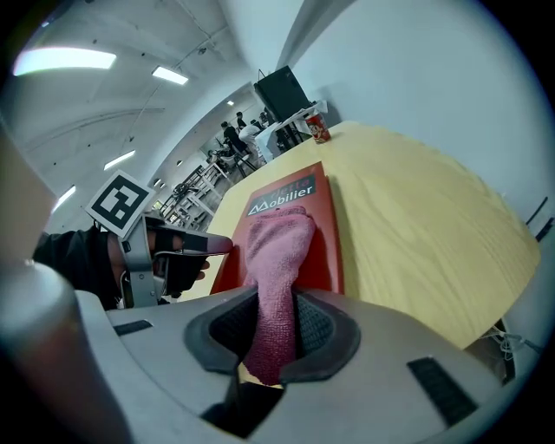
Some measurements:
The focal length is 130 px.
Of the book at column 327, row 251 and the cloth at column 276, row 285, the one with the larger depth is the book.
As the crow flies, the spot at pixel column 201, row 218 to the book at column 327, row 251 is 3510 millimeters.
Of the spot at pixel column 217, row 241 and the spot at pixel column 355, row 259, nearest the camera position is the spot at pixel column 355, row 259.
